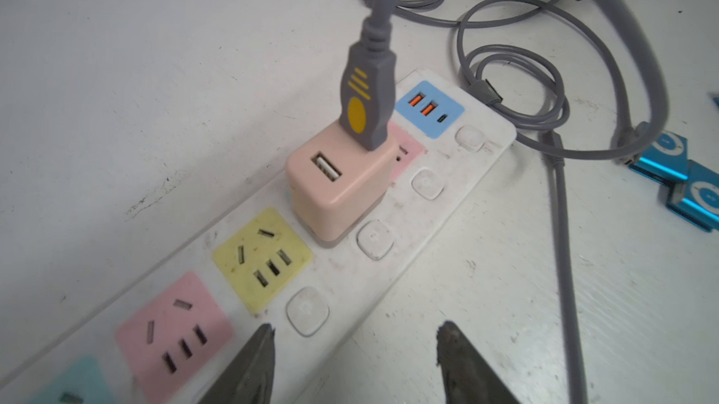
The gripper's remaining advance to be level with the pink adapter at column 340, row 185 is 0.024 m.
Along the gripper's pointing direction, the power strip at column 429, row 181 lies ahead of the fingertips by 0.067 m.
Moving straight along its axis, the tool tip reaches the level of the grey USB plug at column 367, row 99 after 0.028 m.
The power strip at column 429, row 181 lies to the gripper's right.
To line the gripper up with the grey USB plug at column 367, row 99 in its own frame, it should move 0.008 m to the right and 0.067 m up.
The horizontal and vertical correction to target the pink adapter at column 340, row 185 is 0.001 m to the left and 0.039 m up.
